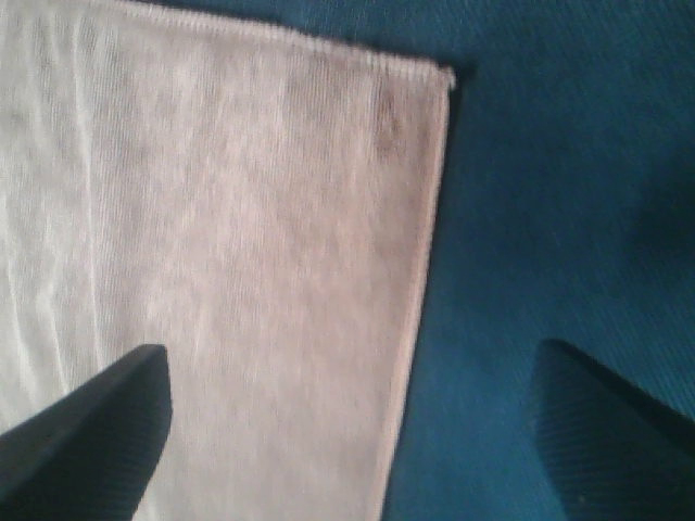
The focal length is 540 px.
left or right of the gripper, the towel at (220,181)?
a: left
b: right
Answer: a: left
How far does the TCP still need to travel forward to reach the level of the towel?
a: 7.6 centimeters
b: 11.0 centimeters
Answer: b: 11.0 centimeters
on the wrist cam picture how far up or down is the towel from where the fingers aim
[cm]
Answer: 1.7 centimeters up.
